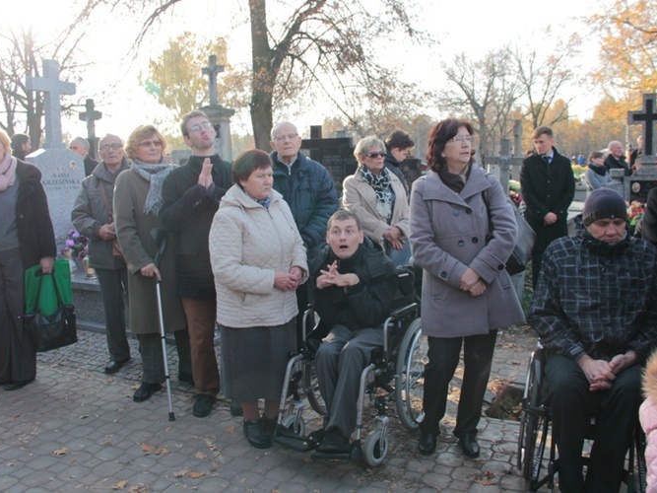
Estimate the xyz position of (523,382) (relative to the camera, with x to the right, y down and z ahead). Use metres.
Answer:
(1.55, 1.08, 4.87)

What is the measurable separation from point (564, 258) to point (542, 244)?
4033 mm

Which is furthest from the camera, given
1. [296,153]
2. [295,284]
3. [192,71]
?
[192,71]

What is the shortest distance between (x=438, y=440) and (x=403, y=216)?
1.95 m

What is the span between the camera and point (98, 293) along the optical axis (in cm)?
673

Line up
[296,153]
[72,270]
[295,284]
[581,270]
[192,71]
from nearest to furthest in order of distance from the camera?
[581,270], [295,284], [296,153], [72,270], [192,71]

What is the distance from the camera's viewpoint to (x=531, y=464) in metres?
3.19

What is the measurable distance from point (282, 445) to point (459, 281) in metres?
1.37

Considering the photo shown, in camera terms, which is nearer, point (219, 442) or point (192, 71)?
point (219, 442)

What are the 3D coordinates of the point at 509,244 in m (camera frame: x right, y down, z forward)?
(1.04, -0.01, 3.53)

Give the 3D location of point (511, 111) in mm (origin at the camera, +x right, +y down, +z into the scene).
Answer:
(13839, -10157, 46346)

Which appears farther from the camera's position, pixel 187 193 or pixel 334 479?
pixel 187 193

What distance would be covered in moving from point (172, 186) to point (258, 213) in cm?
86

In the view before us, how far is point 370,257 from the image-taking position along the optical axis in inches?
149

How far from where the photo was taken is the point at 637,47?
1799cm

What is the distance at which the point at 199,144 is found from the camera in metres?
4.44

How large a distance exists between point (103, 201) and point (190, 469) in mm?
2738

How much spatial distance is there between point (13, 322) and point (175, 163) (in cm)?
921

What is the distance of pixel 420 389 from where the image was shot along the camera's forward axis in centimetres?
458

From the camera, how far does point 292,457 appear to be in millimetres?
3745

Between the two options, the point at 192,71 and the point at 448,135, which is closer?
the point at 448,135

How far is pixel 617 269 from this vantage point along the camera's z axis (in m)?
3.15

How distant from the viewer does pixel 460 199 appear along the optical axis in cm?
359
